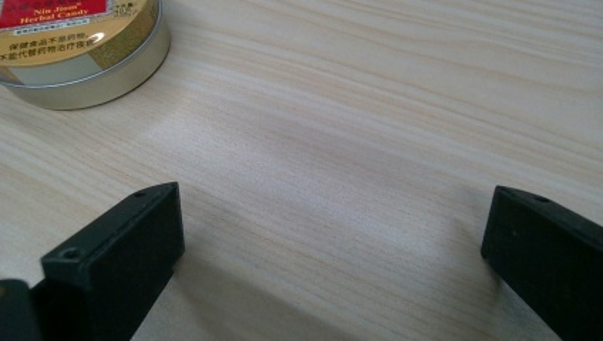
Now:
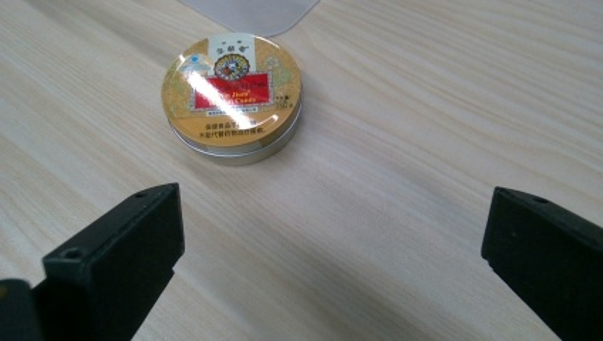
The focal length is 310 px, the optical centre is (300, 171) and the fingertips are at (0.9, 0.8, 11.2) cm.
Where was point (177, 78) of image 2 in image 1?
out of view
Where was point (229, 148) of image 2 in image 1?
[44, 67]
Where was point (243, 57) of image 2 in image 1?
out of view
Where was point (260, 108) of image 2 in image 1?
[93, 19]
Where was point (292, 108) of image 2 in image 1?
[136, 14]
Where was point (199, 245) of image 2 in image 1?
[21, 213]
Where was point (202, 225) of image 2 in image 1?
[28, 187]
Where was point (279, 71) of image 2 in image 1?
out of view
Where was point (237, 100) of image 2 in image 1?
[61, 15]
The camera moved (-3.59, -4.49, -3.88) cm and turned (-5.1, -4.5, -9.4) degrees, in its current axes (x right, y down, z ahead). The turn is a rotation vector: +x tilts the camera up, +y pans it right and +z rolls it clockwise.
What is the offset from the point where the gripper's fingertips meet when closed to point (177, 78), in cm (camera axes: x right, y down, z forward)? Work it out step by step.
Match in image 1: out of view, so can't triangulate
Depth ≈ 15.4 cm
Right of the camera = (x - centre x) * depth / focal length = (177 - 300) * 15.4 / 310 = -6.1 cm
Down from the camera = (y - centre y) * depth / focal length = (78 - 171) * 15.4 / 310 = -4.6 cm
From the fingertips = (right, down, depth) - fingertips = (-6.1, -4.6, 15.4) - (0.9, 0.8, 11.2) = (-7.0, -5.4, 4.2) cm
Between the fingers? no
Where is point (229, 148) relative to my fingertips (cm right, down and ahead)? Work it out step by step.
Match in image 1: (44, 67)
Lens distortion: small
With the camera's turn undone = (44, 67) rotated by (5.1, 4.5, 9.4) degrees = (95, 4)
Parallax in y = 4 - 148 = -144 px
Pixels from centre = 4 - 171 = -167 px
Depth = (focal length * move down - pixels from centre * move ahead) / parallax = (310 * (-4.49) - (-167) * (-3.88)) / (-144) = (-1391.9 - 647.96) / (-144) = -2039.86 / (-144) = 14.2 cm
Right of the camera = (x - centre x) * depth / focal length = (229 - 300) * 14.2 / 310 = -3.3 cm
Down from the camera = (y - centre y) * depth / focal length = (148 - 171) * 14.2 / 310 = -1.1 cm
From the fingertips = (right, down, depth) - fingertips = (-3.3, -1.1, 14.2) - (0.9, 0.8, 11.2) = (-4.2, -1.9, 3.0) cm
Between the fingers? no
